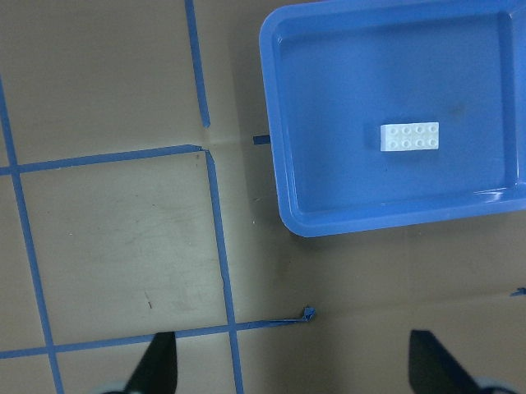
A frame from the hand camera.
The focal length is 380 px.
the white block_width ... 0.031 meters
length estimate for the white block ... 0.068 meters
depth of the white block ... 0.455 meters
